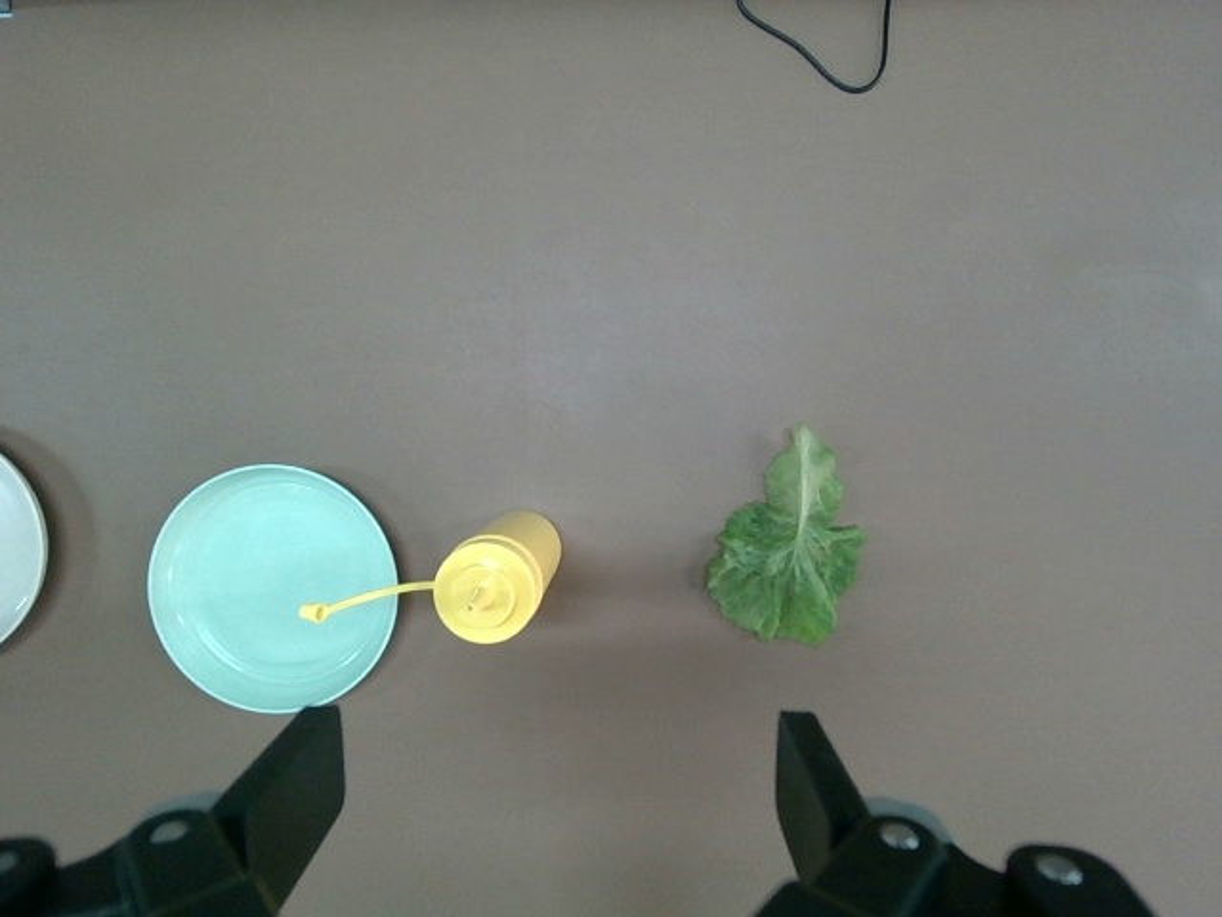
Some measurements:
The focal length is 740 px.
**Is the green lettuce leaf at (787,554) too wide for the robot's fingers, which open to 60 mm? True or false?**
true

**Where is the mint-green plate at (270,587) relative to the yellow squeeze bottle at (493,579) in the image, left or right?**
left

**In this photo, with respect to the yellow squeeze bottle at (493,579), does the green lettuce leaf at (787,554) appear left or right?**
right

